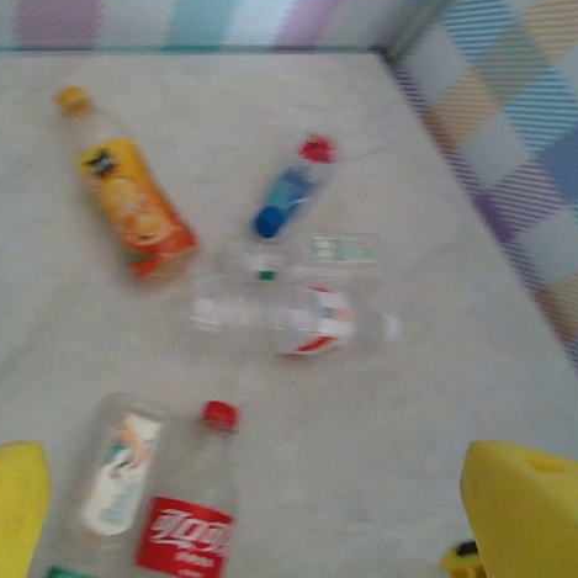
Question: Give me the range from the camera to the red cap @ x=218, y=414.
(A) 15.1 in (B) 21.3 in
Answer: (A)

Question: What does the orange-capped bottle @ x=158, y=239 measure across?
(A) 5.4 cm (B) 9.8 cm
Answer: (A)

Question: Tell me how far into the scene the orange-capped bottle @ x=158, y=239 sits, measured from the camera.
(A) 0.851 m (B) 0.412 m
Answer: (B)

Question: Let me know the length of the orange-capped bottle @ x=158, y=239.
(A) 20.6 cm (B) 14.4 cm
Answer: (A)

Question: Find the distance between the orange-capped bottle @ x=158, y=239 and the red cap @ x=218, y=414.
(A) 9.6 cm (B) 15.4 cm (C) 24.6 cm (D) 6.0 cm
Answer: (B)

